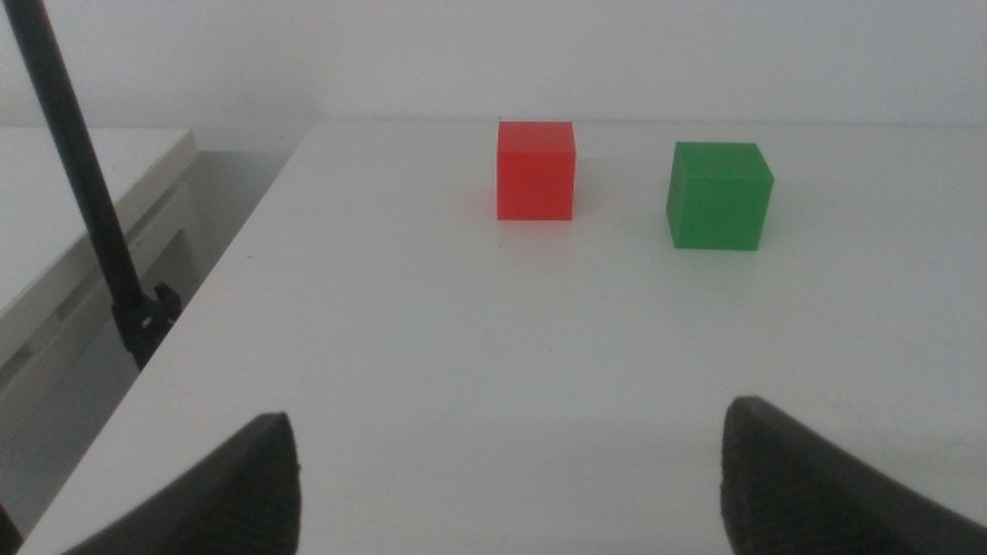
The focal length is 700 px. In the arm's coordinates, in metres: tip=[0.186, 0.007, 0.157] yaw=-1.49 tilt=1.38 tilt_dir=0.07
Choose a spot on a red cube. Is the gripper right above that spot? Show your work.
Red cube: at (537, 170)
Spot straight below the gripper: below the picture
Offset right in the picture ≈ 0.026 m
Offset up in the picture ≈ 0.334 m
Picture right, in the arm's axes = (cos(yaw), sin(yaw)) = (cos(-1.49), sin(-1.49)) = (0.081, -0.997)
Picture up, in the arm's axes = (-sin(yaw), cos(yaw)) = (0.997, 0.081)
Move = offset right × picture right + offset up × picture up = 0.026 × (0.081, -0.997) + 0.334 × (0.997, 0.081) = (0.335, 0.001) m
Target = tip + move = (0.186, 0.007) + (0.335, 0.001) = (0.521, 0.008) m
Length of the move = √(0.335² + 0.001²) = 0.335 m
Lined up (within 0.02 m)? 0.335 ≥ 0.02, so no
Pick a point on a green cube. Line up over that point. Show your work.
Green cube: at (720, 195)
Spot straight below the gripper: below the picture
Offset right in the picture ≈ 0.132 m
Offset up in the picture ≈ 0.288 m
Picture right, in the arm's axes = (cos(yaw), sin(yaw)) = (cos(-1.49), sin(-1.49)) = (0.081, -0.997)
Picture up, in the arm's axes = (-sin(yaw), cos(yaw)) = (0.997, 0.081)
Move = offset right × picture right + offset up × picture up = 0.132 × (0.081, -0.997) + 0.288 × (0.997, 0.081) = (0.298, -0.108) m
Target = tip + move = (0.186, 0.007) + (0.298, -0.108) = (0.484, -0.101) m
Length of the move = √(0.298² + (-0.108)²) = 0.317 m
Lined up already (within 0.02 m)? 0.317 ≥ 0.02, so no
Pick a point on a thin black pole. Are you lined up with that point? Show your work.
Thin black pole: at (85, 201)
Spot straight below the gripper: below the picture
Offset right in the picture ≈ -0.251 m
Offset up in the picture ≈ 0.307 m
Picture right, in the arm's axes = (cos(yaw), sin(yaw)) = (cos(-1.49), sin(-1.49)) = (0.081, -0.997)
Picture up, in the arm's axes = (-sin(yaw), cos(yaw)) = (0.997, 0.081)
Move = offset right × picture right + offset up × picture up = -0.251 × (0.081, -0.997) + 0.307 × (0.997, 0.081) = (0.286, 0.275) m
Target = tip + move = (0.186, 0.007) + (0.286, 0.275) = (0.472, 0.282) m
Length of the move = √(0.286² + 0.275²) = 0.397 m
Lined up (within 0.02 m)? 0.397 ≥ 0.02, so no
